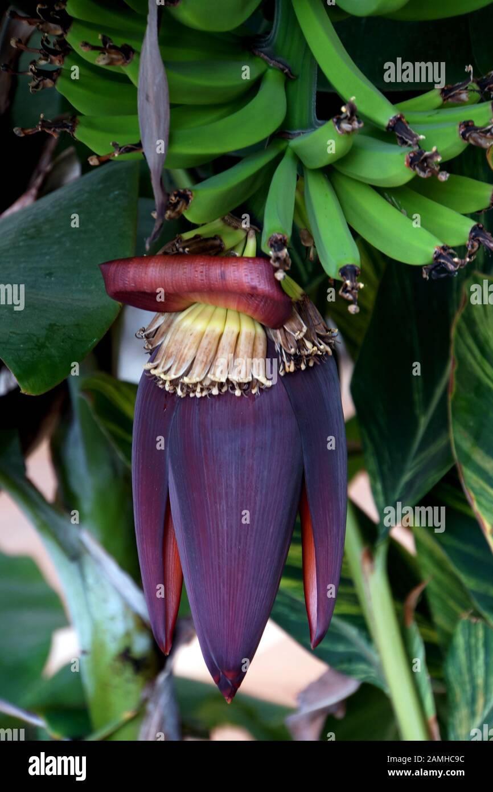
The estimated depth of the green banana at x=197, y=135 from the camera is 22.5 in.
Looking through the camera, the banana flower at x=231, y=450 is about 23.1 in away.
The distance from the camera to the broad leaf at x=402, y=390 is 36.4 in.
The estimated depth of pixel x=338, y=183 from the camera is 24.7 in.
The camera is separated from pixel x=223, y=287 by 22.5 in.
